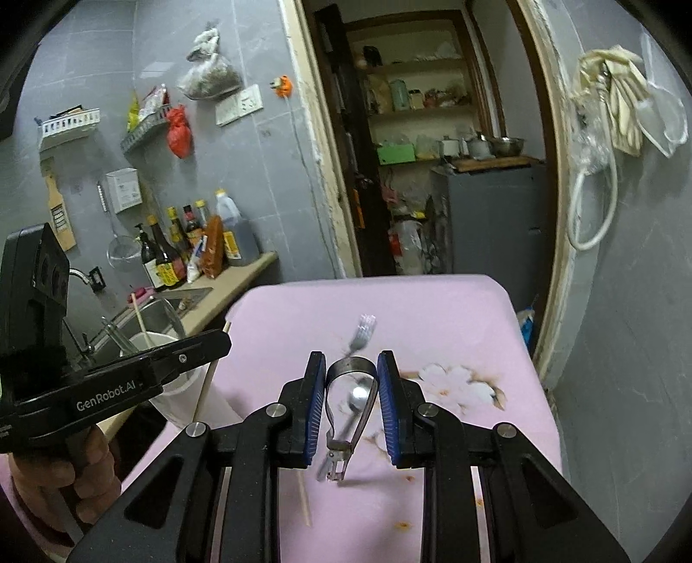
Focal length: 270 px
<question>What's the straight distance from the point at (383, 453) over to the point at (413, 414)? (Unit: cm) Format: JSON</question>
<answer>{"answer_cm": 19.0}</answer>
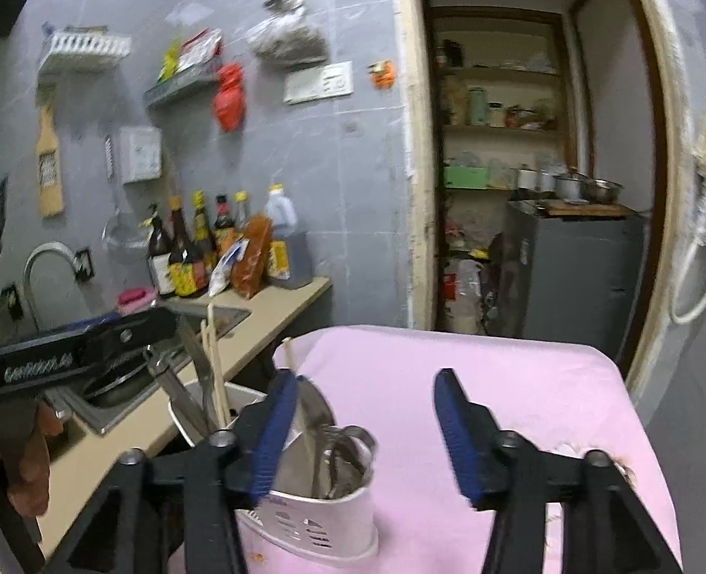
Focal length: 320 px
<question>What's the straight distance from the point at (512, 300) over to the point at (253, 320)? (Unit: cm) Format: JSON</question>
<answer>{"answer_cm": 111.6}</answer>
